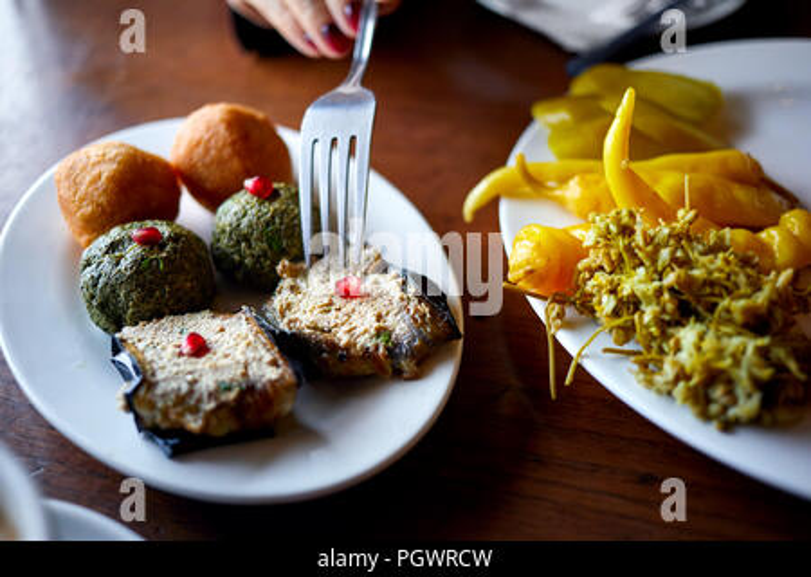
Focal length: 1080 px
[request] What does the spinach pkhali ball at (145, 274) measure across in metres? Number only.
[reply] 0.046
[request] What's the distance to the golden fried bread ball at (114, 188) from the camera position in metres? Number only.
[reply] 0.405
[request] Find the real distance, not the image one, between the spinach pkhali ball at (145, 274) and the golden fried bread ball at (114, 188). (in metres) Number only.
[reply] 0.047
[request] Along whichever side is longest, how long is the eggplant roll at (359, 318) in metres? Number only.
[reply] 0.069
